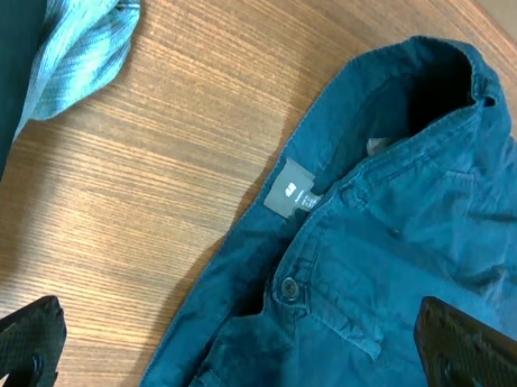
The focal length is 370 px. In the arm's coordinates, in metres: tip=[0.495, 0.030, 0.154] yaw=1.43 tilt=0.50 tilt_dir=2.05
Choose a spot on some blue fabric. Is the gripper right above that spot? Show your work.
Blue fabric: at (93, 9)
Where the gripper would land: (140, 196)
Error right in the image ≈ -0.026 m
Error up in the image ≈ 0.103 m
Image right, in the arm's axes = (cos(yaw), sin(yaw)) = (cos(1.43), sin(1.43)) = (0.140, 0.990)
Image up, in the arm's axes = (-sin(yaw), cos(yaw)) = (-0.990, 0.140)
Move = error right * image right + error up * image up = -0.026 * (0.140, 0.990) + 0.103 * (-0.990, 0.140) = (-0.106, -0.011) m
Target = tip + move = (0.495, 0.030) + (-0.106, -0.011) = (0.389, 0.019) m
Distance to move = sqrt((-0.106)^2 + (-0.011)^2) = 0.107 m
Lined up (within 0.02 m)? 0.107 >= 0.02, so no
